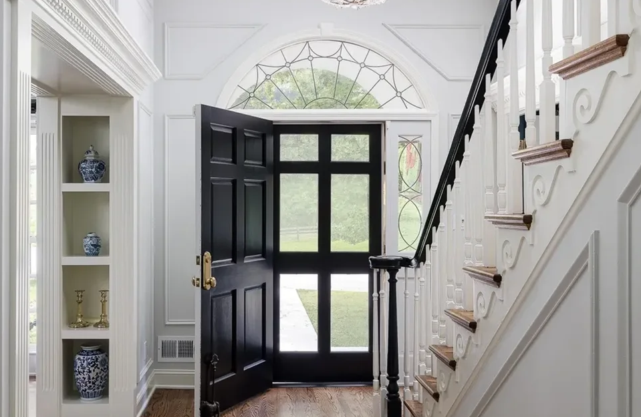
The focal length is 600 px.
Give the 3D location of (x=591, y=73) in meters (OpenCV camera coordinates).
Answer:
(0.62, -0.31, 1.45)

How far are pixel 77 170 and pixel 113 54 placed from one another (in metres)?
1.04

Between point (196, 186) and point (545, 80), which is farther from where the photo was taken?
point (196, 186)

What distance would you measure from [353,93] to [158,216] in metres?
1.76

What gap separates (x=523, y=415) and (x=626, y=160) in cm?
87

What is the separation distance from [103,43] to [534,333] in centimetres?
230

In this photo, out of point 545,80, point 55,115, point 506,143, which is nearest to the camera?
point 545,80

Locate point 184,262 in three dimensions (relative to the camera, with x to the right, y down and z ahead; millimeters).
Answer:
(-1024, 408, 4466)

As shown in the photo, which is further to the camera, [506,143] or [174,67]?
[174,67]

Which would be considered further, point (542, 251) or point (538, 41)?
point (538, 41)

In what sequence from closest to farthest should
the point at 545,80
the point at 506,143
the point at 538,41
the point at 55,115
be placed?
the point at 545,80 < the point at 506,143 < the point at 55,115 < the point at 538,41

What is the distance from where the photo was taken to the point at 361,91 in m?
4.68

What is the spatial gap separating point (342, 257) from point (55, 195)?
2.16m

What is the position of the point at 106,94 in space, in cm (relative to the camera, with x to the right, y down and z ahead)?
(-132, -71, 360)

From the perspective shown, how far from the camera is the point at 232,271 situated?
402 centimetres

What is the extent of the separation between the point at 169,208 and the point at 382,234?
1.62m

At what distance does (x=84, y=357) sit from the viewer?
362cm

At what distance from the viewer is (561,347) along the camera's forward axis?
161 centimetres

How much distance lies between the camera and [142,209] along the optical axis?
13.1 ft

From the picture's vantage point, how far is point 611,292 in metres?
1.40

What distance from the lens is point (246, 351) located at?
13.8ft

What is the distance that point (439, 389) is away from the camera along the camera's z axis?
2.51m

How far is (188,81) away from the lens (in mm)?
4477
